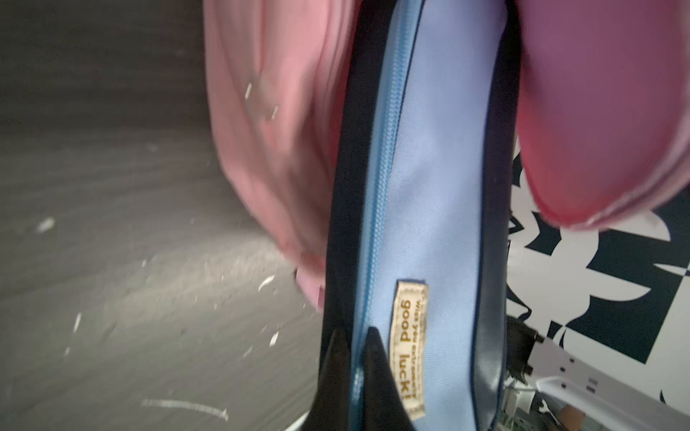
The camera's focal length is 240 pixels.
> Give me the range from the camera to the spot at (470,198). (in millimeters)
140
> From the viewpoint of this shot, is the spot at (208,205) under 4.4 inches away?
No.
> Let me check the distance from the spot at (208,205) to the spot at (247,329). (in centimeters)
11.1
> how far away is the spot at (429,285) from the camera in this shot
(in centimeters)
13.0
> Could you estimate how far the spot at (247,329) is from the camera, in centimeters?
21.5
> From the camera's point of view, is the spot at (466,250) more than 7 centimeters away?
Yes.
